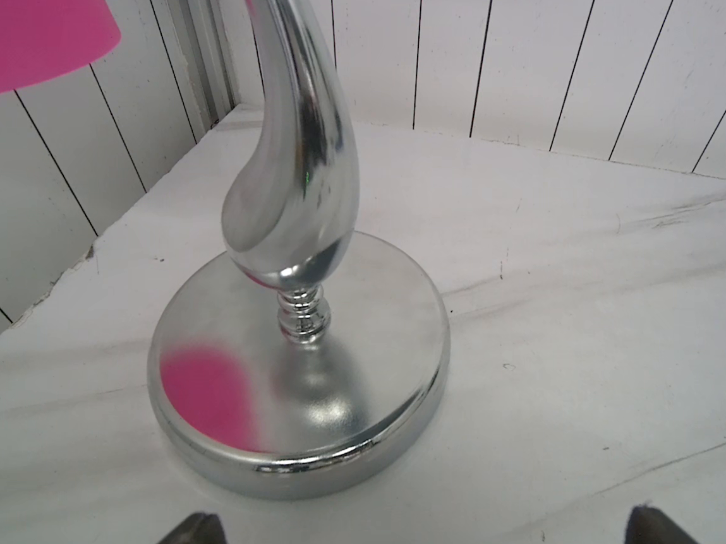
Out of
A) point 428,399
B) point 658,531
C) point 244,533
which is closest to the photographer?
point 658,531

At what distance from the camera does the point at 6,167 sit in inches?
10.82

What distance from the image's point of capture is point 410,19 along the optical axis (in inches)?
13.88

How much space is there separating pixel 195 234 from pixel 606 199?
305mm

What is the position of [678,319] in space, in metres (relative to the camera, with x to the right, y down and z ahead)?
(0.190, 0.027, 0.237)

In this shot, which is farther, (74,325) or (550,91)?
(550,91)

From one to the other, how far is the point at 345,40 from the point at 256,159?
27.1 cm

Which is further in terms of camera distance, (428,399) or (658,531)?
(428,399)

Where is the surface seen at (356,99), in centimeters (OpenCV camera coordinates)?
(-0.4, -14.9, 40.1)

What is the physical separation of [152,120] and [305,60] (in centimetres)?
29.9

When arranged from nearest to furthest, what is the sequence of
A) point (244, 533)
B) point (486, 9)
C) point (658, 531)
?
1. point (658, 531)
2. point (244, 533)
3. point (486, 9)

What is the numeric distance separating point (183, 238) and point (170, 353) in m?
0.108

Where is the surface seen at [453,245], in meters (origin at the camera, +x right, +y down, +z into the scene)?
(0.062, -0.016, 0.281)

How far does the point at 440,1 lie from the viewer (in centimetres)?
33.9

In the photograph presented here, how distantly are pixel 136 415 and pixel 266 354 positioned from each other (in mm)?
63

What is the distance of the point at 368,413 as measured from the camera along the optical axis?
18.3 cm

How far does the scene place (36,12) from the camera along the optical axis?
13.5cm

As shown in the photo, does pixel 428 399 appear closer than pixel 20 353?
Yes

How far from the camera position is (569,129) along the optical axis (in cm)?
36.5

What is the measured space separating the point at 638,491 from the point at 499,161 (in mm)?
259

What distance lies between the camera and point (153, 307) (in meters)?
0.248

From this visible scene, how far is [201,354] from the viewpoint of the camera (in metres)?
0.200

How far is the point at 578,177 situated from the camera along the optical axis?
0.345 meters
